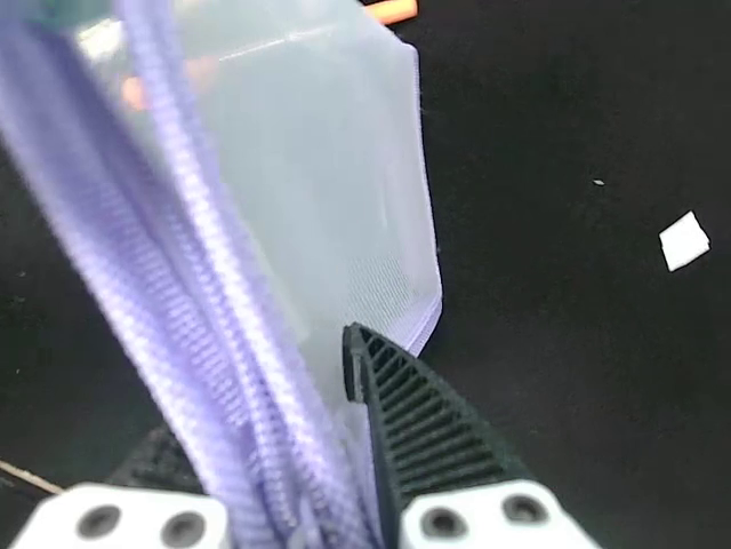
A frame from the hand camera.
In camera coordinates, the small white scrap near (684, 240) has a depth of 266 mm.
The camera depth at the spot at pixel (532, 145) is 255 mm.
Looking through the camera, the spot at pixel (624, 336) is about 273 mm away.
In this photo, of the spot at pixel (621, 52) and the spot at pixel (374, 355), the more distant one is the spot at pixel (621, 52).
The image puts the spot at pixel (37, 211) at a depth of 249 mm.
Taking depth into account, the spot at pixel (37, 211) and the small white scrap near (684, 240) are 321 mm apart.
Along the camera's viewing axis, the spot at pixel (67, 221) is 94 mm out.
distance from the spot at pixel (374, 355) to the spot at pixel (532, 145) is roughly 174 mm
